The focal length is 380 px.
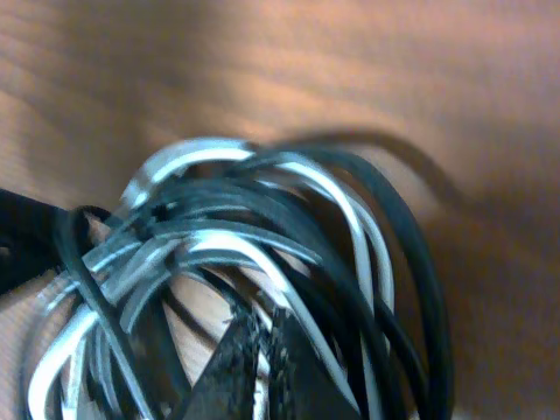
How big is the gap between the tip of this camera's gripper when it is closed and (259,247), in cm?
2.6

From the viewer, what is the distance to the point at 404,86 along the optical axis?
9.7cm

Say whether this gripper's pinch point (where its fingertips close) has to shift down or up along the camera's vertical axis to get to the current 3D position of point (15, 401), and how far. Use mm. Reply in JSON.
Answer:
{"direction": "down", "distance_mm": 57}

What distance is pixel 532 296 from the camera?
85 mm

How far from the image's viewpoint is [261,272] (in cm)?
11.2

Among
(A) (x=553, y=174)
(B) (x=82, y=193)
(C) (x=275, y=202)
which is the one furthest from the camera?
(B) (x=82, y=193)

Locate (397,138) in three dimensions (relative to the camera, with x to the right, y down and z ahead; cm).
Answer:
(2.9, -1.8, 9.7)

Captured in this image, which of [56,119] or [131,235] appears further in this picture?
[56,119]

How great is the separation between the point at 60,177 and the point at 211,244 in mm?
91

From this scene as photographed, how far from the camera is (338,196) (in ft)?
0.32

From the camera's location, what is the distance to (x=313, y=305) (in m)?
0.10

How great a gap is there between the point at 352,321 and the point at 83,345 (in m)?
0.09

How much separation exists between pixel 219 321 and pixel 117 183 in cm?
6.6

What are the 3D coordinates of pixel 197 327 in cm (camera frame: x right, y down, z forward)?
(-2.7, 3.9, 12.4)

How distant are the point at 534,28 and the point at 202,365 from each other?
127 millimetres

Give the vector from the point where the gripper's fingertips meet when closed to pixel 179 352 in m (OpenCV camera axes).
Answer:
(-0.028, 0.014, 0.032)

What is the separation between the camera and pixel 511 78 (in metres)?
0.09

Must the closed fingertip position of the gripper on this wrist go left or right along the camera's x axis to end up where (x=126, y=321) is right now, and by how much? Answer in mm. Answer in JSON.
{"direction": "left", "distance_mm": 43}

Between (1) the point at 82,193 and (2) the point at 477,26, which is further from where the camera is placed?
(1) the point at 82,193

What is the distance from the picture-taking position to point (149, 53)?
0.14 meters

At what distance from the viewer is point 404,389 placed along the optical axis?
0.313 ft

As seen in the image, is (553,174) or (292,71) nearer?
(553,174)

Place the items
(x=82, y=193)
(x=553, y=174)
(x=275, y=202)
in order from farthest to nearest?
(x=82, y=193)
(x=275, y=202)
(x=553, y=174)

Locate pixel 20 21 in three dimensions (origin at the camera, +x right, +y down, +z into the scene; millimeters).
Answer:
(-125, -91, 172)

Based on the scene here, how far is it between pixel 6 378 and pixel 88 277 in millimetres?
117

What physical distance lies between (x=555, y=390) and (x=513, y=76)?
68 millimetres

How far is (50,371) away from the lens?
0.415ft
